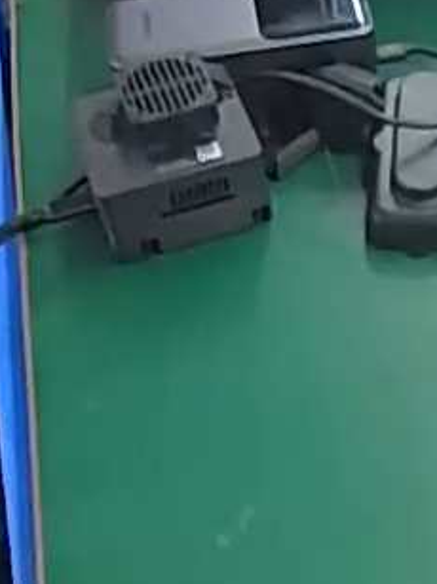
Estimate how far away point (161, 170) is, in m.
0.484
